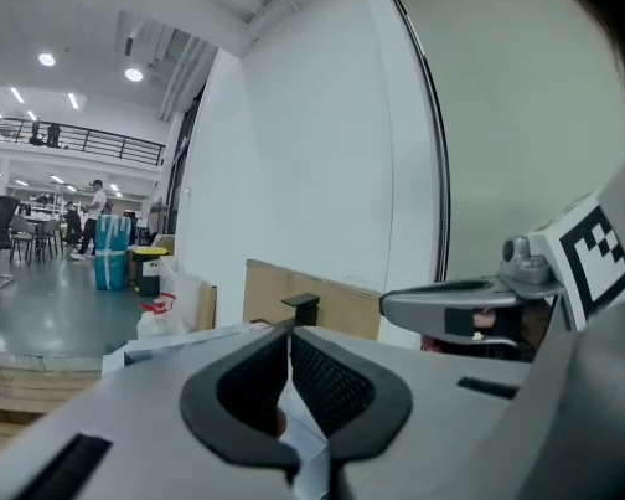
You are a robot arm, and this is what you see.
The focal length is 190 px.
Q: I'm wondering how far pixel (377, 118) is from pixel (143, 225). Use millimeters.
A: 6240
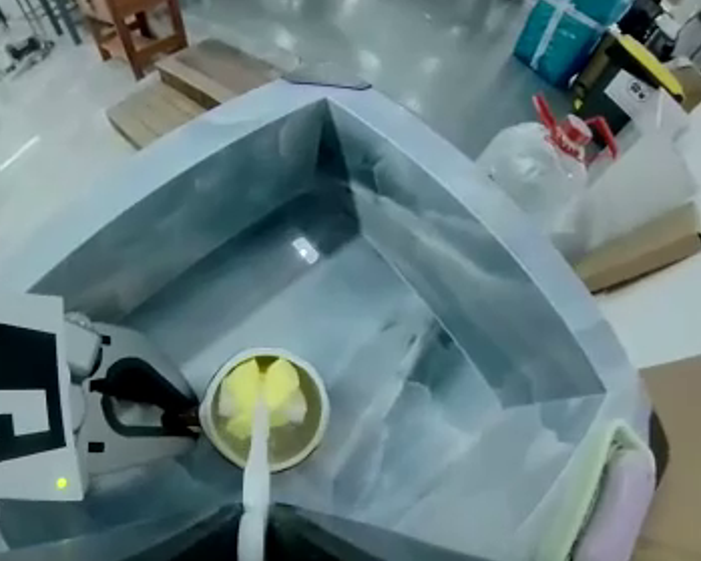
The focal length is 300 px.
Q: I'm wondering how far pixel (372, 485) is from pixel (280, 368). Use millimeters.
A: 173
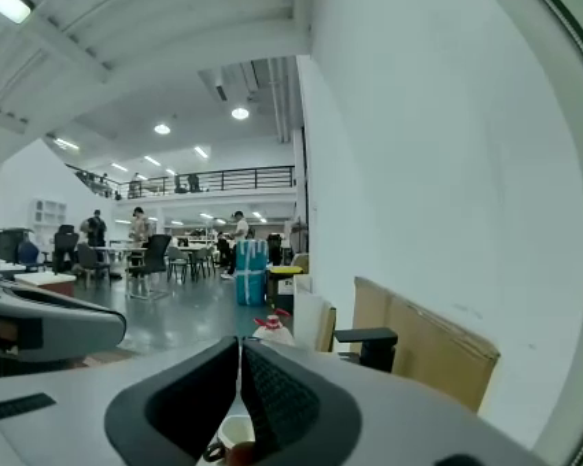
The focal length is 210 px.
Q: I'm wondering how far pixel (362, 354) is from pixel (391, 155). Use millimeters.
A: 455
